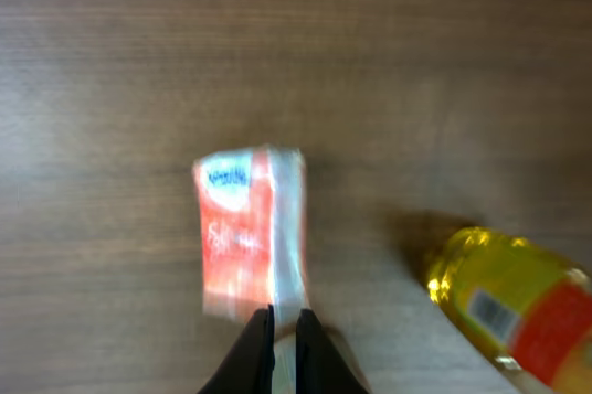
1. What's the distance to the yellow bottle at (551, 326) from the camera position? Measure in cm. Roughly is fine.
15 cm.
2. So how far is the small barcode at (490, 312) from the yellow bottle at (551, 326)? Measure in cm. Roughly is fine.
3 cm.
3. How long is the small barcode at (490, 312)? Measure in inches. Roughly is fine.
1 in.
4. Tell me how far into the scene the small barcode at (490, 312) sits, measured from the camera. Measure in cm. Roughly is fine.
18 cm.
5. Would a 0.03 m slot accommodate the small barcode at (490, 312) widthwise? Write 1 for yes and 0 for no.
1
